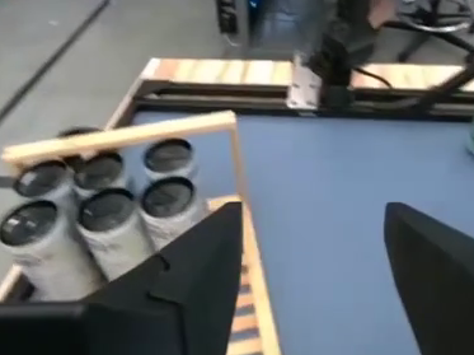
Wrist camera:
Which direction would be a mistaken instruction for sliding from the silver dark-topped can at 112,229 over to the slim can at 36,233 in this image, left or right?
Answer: right
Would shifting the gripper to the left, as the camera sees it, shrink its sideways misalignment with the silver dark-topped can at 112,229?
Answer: yes
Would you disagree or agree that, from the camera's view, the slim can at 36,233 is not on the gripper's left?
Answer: disagree
